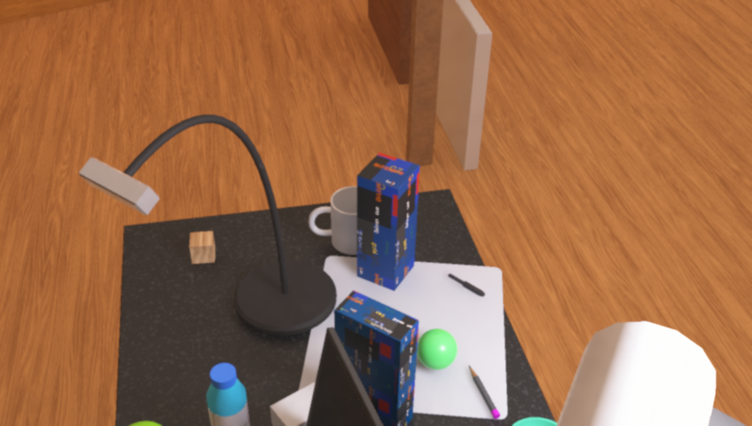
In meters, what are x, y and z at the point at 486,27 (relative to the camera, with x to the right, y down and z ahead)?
(0.354, -0.593, 2.725)

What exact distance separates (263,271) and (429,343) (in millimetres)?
305

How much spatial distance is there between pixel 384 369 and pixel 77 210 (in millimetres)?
2067

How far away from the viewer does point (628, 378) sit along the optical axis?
636 millimetres

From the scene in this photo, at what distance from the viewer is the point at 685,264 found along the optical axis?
8.691ft

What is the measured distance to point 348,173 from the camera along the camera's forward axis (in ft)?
9.863

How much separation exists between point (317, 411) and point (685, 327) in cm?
171.8

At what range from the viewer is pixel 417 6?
2656mm

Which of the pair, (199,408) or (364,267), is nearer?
(199,408)

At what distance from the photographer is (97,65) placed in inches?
141.55

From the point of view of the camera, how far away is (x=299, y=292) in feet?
4.177

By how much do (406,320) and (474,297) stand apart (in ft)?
1.037

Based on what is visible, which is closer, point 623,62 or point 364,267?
point 364,267

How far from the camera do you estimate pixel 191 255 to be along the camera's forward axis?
1.337 meters

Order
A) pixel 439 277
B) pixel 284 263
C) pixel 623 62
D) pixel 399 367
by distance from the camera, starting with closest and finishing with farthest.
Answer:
pixel 399 367 → pixel 284 263 → pixel 439 277 → pixel 623 62

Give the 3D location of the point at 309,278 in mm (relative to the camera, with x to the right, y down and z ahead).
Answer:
(-101, 100, 1298)

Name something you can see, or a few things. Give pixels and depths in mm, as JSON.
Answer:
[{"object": "box", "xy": [387, 220], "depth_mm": 1226}]

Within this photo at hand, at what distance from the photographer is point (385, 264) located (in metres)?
1.279
